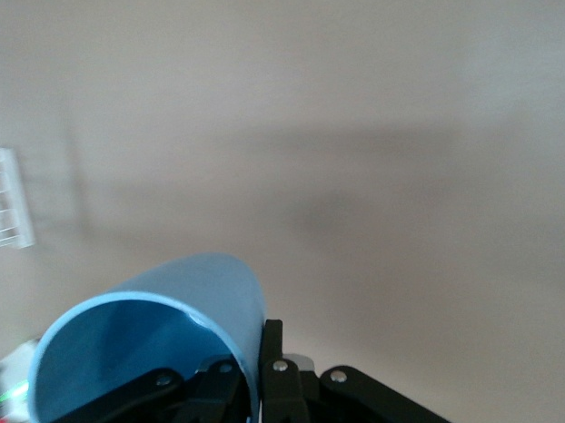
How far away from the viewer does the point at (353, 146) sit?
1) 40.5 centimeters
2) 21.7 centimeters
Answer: 1) 40.5 centimeters
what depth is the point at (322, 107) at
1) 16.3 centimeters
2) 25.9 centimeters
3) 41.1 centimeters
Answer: 3) 41.1 centimeters
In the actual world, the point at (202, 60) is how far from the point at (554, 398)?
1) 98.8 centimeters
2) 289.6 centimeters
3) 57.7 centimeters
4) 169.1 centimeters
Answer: 3) 57.7 centimeters
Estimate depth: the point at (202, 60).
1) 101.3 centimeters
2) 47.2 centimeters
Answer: 2) 47.2 centimeters
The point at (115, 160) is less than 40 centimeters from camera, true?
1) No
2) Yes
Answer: 1) No
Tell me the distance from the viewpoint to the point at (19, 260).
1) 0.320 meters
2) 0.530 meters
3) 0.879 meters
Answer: 3) 0.879 meters
